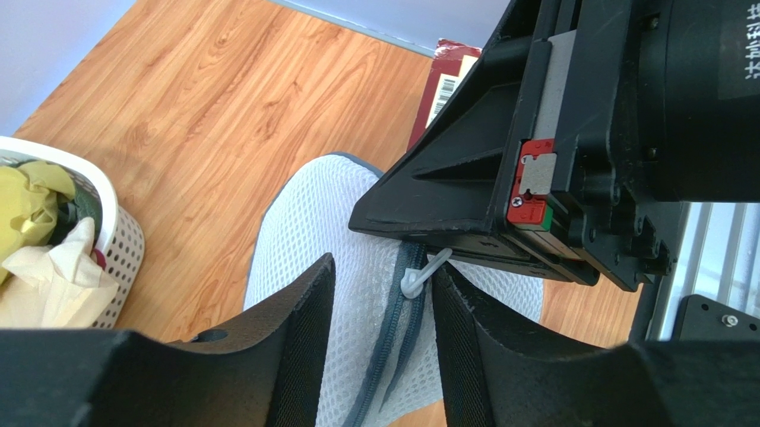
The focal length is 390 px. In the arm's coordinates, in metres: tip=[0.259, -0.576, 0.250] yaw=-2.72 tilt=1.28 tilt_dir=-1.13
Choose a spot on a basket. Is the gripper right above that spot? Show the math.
Basket: pixel (120, 244)
Going straight down, the gripper lands at: (383, 266)
Offset right in the image ~ -0.250 m
Offset up in the image ~ 0.069 m
Image right, in the arm's axes = (cos(yaw), sin(yaw)) = (cos(-2.72), sin(-2.72)) = (-0.912, -0.409)
Image up, in the arm's axes = (-sin(yaw), cos(yaw)) = (0.409, -0.912)
Move = offset right * image right + offset up * image up = -0.250 * (-0.912, -0.409) + 0.069 * (0.409, -0.912) = (0.256, 0.039) m
Goal = tip + move = (0.259, -0.576) + (0.256, 0.039) = (0.515, -0.537) m
Length of the move = sqrt(0.256**2 + 0.039**2) = 0.259 m
Lined up (within 0.02 m)? 0.259 >= 0.02, so no
